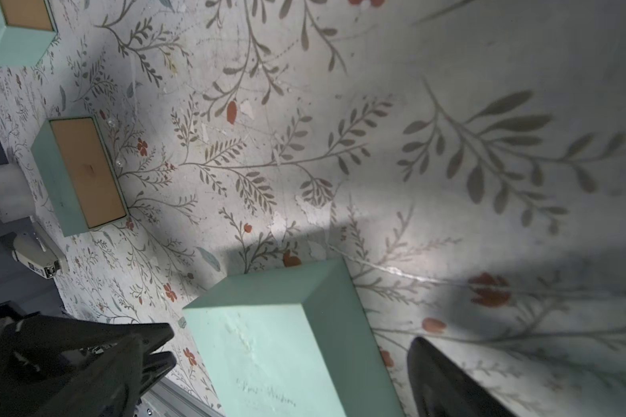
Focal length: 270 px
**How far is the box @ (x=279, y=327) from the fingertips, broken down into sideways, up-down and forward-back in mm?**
Right: 0 millimeters, then up: 0 millimeters, then forward: 9 millimeters

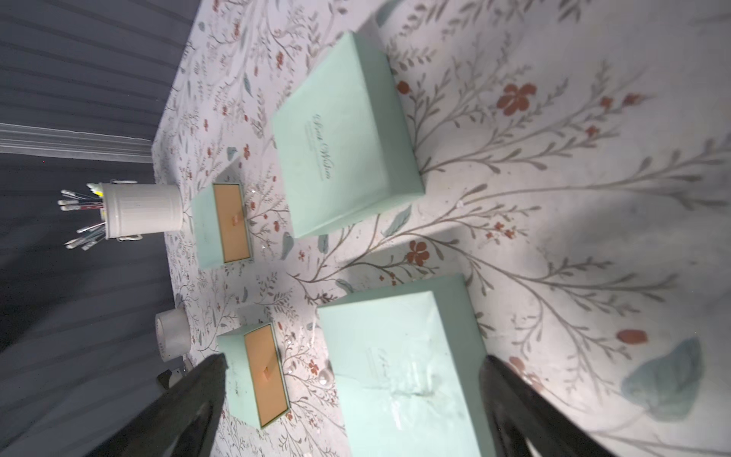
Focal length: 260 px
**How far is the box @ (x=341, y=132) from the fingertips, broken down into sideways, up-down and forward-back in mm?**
Left: 9 millimeters, then up: 66 millimeters, then forward: 94 millimeters

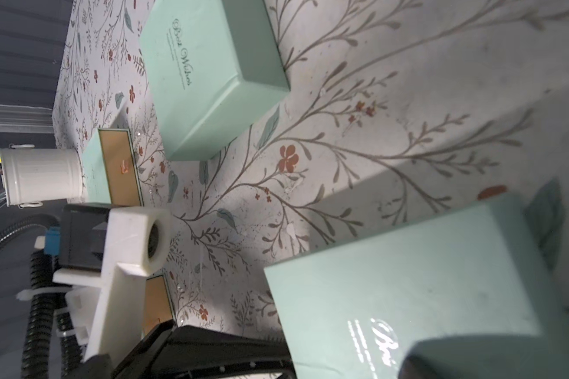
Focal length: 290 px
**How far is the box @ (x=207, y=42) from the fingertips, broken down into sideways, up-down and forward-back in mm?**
Left: 28 millimeters, then up: 91 millimeters, then forward: 112 millimeters

